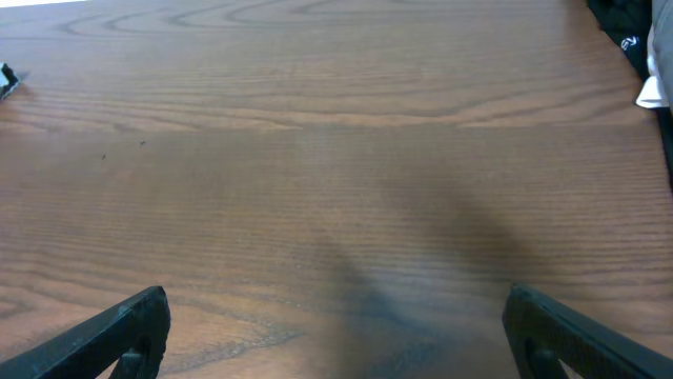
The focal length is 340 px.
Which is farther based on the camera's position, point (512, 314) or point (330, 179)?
point (330, 179)

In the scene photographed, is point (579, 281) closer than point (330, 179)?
Yes

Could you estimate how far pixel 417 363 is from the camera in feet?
0.62

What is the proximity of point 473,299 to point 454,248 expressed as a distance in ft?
0.11

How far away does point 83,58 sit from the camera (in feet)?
1.53

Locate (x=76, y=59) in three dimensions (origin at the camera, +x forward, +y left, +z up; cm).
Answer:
(46.8, 35.6, 17.8)

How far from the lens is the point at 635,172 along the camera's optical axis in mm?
247

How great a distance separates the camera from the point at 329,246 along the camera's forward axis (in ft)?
0.79

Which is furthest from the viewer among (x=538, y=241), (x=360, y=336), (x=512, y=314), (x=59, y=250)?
(x=59, y=250)

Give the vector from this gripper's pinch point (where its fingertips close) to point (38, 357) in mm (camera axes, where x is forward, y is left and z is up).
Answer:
(-36, 51, 5)

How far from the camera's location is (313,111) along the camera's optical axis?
0.33 meters

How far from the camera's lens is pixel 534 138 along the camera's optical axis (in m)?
0.28

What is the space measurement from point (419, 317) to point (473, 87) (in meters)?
0.23

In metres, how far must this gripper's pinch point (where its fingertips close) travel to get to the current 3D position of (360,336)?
0.12

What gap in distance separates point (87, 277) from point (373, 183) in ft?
0.73

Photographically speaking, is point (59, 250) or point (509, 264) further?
point (59, 250)

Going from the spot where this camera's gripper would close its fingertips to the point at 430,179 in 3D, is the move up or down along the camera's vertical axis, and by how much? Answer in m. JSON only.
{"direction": "up", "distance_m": 0.041}

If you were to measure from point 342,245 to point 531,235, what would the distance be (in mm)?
127

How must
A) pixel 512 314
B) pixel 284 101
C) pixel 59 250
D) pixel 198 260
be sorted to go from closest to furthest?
1. pixel 512 314
2. pixel 198 260
3. pixel 59 250
4. pixel 284 101

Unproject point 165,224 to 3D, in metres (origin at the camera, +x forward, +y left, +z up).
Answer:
(0.269, 0.133, -0.029)

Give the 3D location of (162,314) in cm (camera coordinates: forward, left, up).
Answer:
(9.3, 4.7, -3.5)

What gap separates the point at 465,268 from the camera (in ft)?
0.72

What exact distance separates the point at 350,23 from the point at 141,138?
0.928 ft

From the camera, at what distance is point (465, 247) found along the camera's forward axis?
8.93 inches

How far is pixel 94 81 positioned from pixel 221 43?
164 millimetres

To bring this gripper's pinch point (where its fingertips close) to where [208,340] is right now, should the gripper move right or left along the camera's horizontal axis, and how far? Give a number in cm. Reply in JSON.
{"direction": "left", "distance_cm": 7.7}

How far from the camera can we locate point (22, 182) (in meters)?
0.32
